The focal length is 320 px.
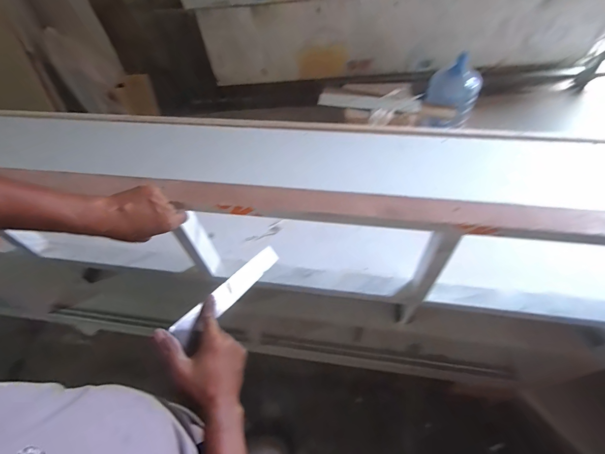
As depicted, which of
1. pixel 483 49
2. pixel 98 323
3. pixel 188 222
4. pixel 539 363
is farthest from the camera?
pixel 483 49

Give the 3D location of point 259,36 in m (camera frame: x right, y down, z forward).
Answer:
(-0.270, -1.208, 2.049)

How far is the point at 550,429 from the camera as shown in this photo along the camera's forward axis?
4.334 feet

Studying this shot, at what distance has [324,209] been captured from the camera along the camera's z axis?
0.522 m

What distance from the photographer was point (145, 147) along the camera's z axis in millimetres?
1157

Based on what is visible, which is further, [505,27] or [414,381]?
[505,27]

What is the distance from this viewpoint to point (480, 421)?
1.500 meters

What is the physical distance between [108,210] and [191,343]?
0.751 feet

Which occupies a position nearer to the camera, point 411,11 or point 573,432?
point 573,432

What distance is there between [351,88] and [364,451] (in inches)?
75.82

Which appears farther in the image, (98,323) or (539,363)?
(98,323)

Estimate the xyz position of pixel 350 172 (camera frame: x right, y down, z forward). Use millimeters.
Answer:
(161, -182, 1084)

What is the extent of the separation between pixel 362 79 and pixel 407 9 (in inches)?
18.12

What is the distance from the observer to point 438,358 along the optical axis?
1.159 m

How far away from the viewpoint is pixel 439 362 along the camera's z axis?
116.9 centimetres

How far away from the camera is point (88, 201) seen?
0.442 m

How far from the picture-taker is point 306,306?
915mm

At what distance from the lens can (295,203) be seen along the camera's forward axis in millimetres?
528

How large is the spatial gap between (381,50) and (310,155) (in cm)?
152.8

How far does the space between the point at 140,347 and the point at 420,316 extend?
4.277 ft

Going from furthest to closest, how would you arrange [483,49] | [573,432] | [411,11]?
[483,49] → [411,11] → [573,432]

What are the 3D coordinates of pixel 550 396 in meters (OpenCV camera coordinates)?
(1.093, 0.746, 1.427)

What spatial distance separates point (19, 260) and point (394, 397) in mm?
2039
